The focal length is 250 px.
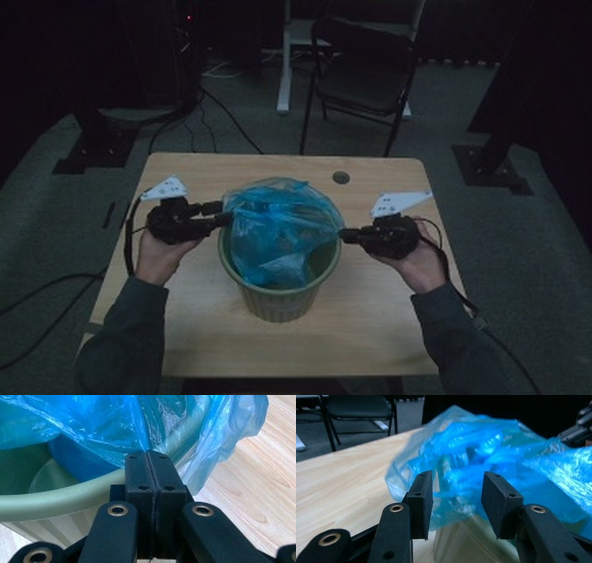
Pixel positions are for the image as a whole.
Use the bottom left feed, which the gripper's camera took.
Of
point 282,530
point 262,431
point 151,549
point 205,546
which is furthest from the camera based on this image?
point 262,431

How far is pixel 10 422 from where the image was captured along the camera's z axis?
0.494 feet

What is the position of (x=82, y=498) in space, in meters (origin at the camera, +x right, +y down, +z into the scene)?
(-0.028, 0.008, 0.102)

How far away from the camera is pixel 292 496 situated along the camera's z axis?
0.34 metres

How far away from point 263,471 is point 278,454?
0.04 m

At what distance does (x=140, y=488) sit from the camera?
0.08 m

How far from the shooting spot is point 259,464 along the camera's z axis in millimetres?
359

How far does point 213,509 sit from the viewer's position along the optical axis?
7.6cm

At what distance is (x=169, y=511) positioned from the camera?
0.08m

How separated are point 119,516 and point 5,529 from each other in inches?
11.01

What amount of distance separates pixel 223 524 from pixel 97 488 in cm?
5.8

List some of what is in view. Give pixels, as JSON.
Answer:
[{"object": "blue plastic bag", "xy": [108, 397]}]

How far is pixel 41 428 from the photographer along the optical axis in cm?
15.2

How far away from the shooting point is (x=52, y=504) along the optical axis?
97mm

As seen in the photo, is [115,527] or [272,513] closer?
[115,527]

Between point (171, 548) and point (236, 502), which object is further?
point (236, 502)

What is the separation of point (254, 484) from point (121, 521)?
1.019 ft

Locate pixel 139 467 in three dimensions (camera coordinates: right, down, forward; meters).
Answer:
(-0.004, -0.005, 0.095)
